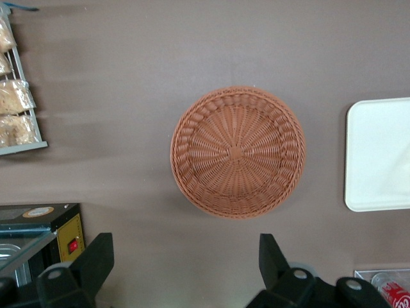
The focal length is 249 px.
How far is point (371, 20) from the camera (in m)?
0.54
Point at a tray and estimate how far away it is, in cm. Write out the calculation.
Location: (378, 154)
Endpoints: (376, 99), (376, 210)
Span in pixels = 210 − 99 = 111 px
True span ≈ 26.8 cm
Distance from the camera = focal length × true span / span in pixels = 249 × 26.8 / 111 = 60.1 cm
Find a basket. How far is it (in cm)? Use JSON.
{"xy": [236, 153], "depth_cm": 57.9}
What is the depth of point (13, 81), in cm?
53.6
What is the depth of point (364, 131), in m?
0.58
